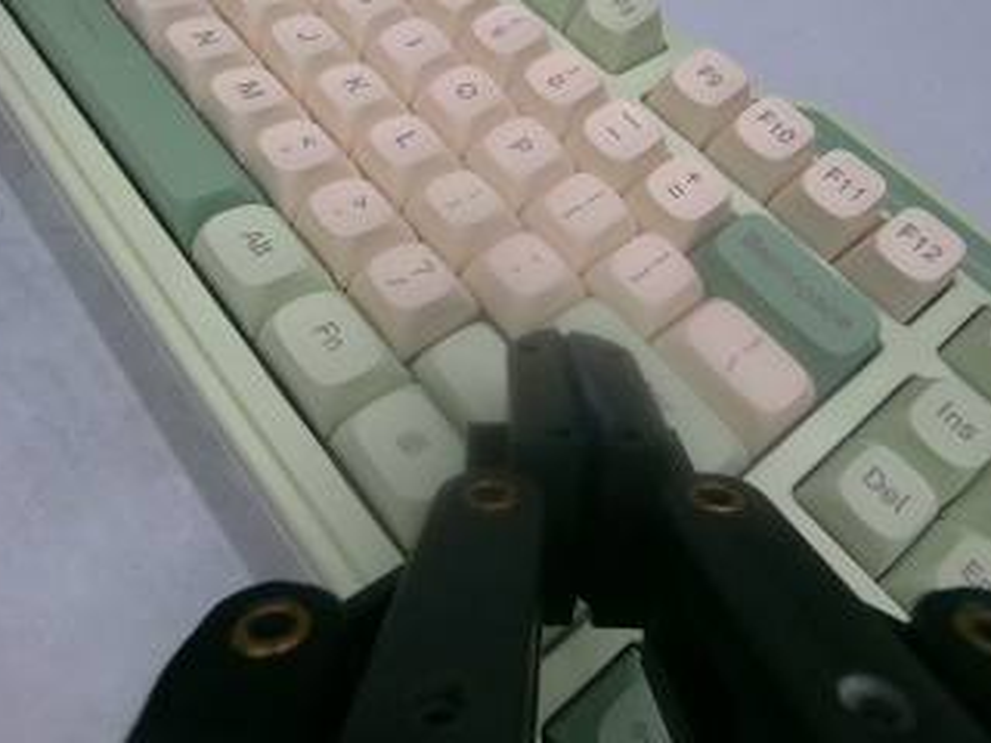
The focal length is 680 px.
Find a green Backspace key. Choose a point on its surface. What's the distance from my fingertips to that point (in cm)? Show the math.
Where the fingertips would meet: at (559, 410), depth ≈ 11.2 cm
Green Backspace key: at (788, 301), depth ≈ 12.4 cm
Ahead = object depth - fingertip depth = 12.4 - 11.2 = 1.2 cm
Right of the fingertips ≈ 4.3 cm
Down from the fingertips ≈ -1.9 cm
Straight-line distance = sqrt(ahead^2 + right^2 + down^2) = sqrt(1.2^2 + 4.3^2 + (-1.9)^2) = 4.9 cm
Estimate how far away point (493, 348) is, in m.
0.109
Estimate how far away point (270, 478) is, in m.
0.108
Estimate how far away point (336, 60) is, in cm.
14.5
